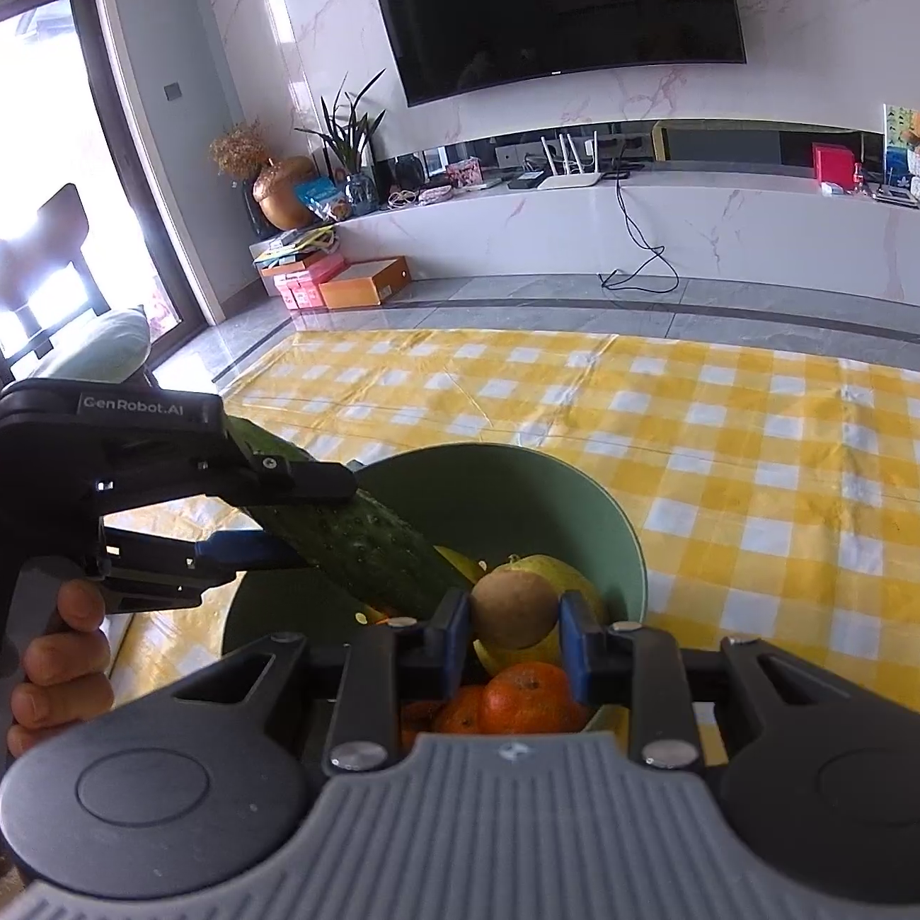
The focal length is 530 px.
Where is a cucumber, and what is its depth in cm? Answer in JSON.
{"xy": [368, 550], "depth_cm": 20.6}
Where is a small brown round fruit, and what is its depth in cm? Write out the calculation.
Pixel: (514, 605)
Edges: (514, 571), (514, 649)
Size in pixels = 649 − 571 = 78 px
Physical size ≈ 2.1 cm
Depth = focal length × physical size ÷ size in pixels = 530 × 2.1 ÷ 78 = 14.3 cm
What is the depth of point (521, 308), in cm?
157.8
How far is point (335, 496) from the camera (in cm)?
19.6
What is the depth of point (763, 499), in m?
0.318
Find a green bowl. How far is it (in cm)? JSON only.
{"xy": [490, 502], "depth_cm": 29.6}
